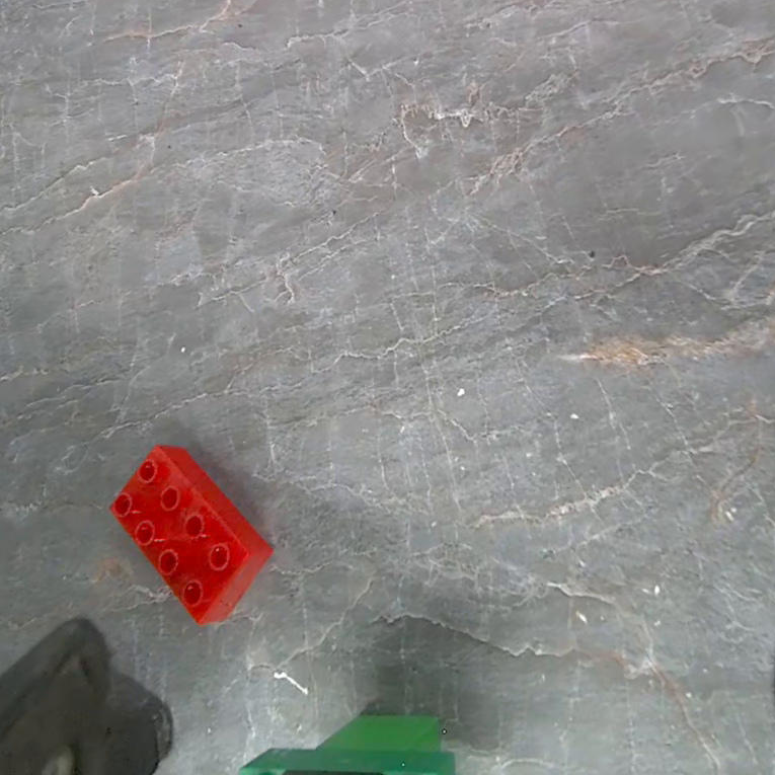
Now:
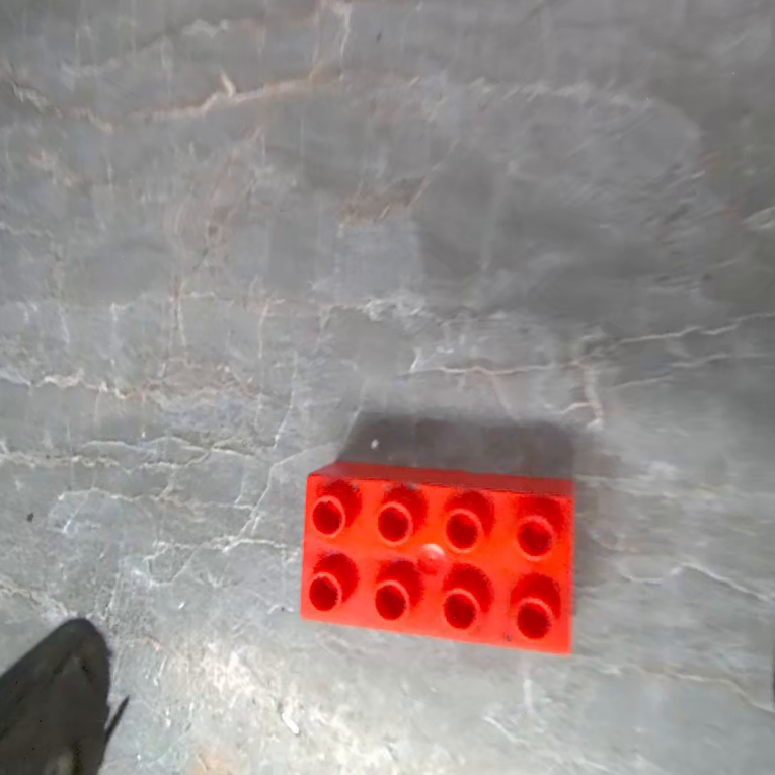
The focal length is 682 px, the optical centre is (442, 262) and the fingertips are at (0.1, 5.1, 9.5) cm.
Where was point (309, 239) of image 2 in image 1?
[141, 256]
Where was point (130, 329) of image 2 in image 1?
[48, 334]
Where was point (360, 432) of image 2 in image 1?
[176, 345]
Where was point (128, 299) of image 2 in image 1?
[46, 318]
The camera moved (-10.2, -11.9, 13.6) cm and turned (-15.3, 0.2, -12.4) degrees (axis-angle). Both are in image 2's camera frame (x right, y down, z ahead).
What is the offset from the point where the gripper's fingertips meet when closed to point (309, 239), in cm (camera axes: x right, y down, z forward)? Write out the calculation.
Match in image 1: (141, 256)
Lens distortion: small
Corrected for the turn = (141, 256) rotated by (15.3, -0.2, 12.4) degrees = (151, 0)
Disparity in y = 0 - 239 = -239 px
Pixels from centre = 0 - 262 = -262 px
Depth = (focal length × move down - pixels from centre × move ahead) / disparity = (682 × (-11.9) - (-262) × 13.6) / (-239) = (-8115.8 - (-3563.2)) / (-239) = -4552.6 / (-239) = 19.0 cm
Right of the camera = (x - centre x) × depth / focal length = (309 - 442) × 19.0 / 682 = -3.7 cm
Down from the camera = (y - centre y) × depth / focal length = (239 - 262) × 19.0 / 682 = -0.6 cm
From the fingertips = (right, down, depth) - fingertips = (-3.7, -0.6, 19.0) - (0.1, 5.1, 9.5) = (-3.8, -5.7, 9.5) cm
Is that point where the fingertips would close? no
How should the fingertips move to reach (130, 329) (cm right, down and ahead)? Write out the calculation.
Match in image 1: (48, 334)
Lens distortion: small
Corrected for the turn = (48, 334) rotated by (15.3, -0.2, 12.4) degrees = (49, 62)
Disparity in y = 62 - 329 = -267 px
Pixels from centre = 62 - 262 = -200 px
Depth = (focal length × move down - pixels from centre × move ahead) / disparity = (682 × (-11.9) - (-200) × 13.6) / (-267) = (-8115.8 - (-2720)) / (-267) = -5395.8 / (-267) = 20.2 cm
Right of the camera = (x - centre x) × depth / focal length = (130 - 442) × 20.2 / 682 = -9.2 cm
Down from the camera = (y - centre y) × depth / focal length = (329 - 262) × 20.2 / 682 = 2.0 cm
From the fingertips = (right, down, depth) - fingertips = (-9.2, 2.0, 20.2) - (0.1, 5.1, 9.5) = (-9.3, -3.1, 10.7) cm
Is that point where the fingertips would close? no
